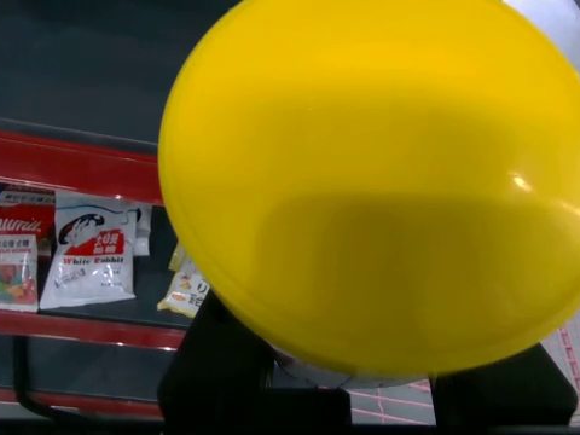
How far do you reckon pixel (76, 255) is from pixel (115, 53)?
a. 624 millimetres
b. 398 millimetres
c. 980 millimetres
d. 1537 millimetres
b. 398 millimetres
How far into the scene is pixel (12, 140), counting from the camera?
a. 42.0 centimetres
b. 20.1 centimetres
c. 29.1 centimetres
c. 29.1 centimetres
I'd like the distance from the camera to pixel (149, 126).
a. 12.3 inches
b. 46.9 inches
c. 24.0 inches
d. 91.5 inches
a. 12.3 inches
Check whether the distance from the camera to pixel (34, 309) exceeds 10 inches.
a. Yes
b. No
a. Yes
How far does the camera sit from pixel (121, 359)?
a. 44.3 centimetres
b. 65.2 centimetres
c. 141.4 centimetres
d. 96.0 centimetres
d. 96.0 centimetres
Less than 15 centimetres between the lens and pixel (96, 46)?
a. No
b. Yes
a. No
